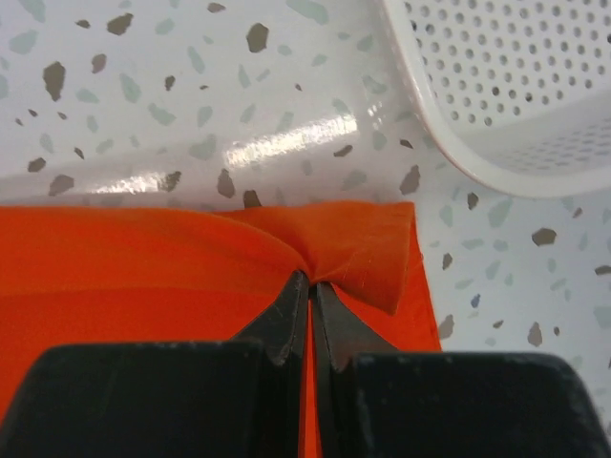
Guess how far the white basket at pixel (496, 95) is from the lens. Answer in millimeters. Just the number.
260
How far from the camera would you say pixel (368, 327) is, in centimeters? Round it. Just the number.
9
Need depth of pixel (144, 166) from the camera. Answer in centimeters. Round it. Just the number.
26
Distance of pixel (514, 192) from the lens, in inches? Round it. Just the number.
7
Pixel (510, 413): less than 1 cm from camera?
No
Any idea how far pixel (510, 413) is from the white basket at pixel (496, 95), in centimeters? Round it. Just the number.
28
